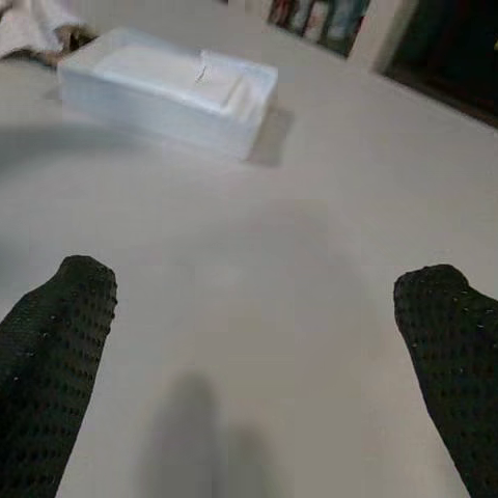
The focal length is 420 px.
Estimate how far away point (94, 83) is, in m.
0.30
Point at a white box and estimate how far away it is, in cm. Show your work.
Location: (168, 86)
Edges: (63, 61), (265, 115)
Apparent size = sqrt((265 - 63)^2 + (115 - 61)^2) = 209 px
True size: about 15.4 cm
Distance = focal length * true size / apparent size = 420 * 15.4 / 209 = 30.9 cm
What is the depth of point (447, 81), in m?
0.91
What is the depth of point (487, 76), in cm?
85.6
